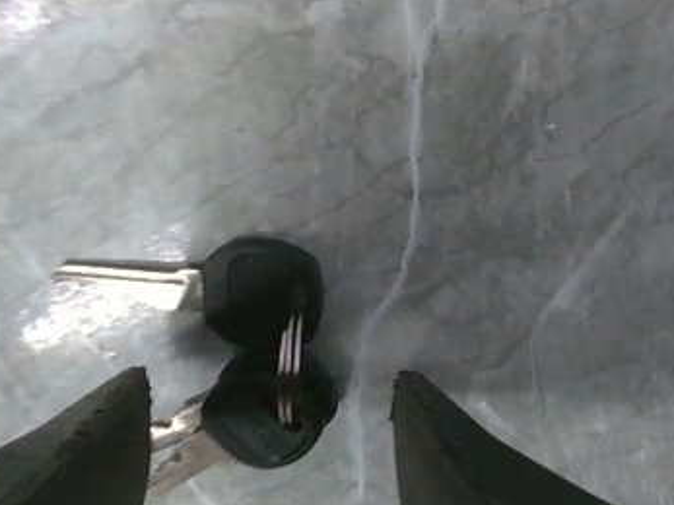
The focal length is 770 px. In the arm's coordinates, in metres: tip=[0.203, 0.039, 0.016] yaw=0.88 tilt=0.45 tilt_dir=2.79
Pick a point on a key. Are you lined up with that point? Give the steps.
Key: pixel (230, 424)
Spot straight below the gripper: (270, 384)
Offset right in the picture ~ -0.009 m
Offset up in the picture ~ -0.010 m
Picture right, in the arm's axes = (cos(yaw), sin(yaw)) = (cos(0.88), sin(0.88)) = (0.637, 0.771)
Picture up, in the arm's axes = (-sin(yaw), cos(yaw)) = (-0.771, 0.637)
Move = offset right * picture right + offset up * picture up = -0.009 * (0.637, 0.771) + (-0.010) * (-0.771, 0.637) = (0.002, -0.013) m
New position = tip + move = (0.203, 0.039) + (0.002, -0.013) = (0.205, 0.026) m
Distance to move = sqrt(0.002**2 + (-0.013)**2) = 0.013 m
Lined up (within 0.02 m)? 0.013 < 0.02, so yes
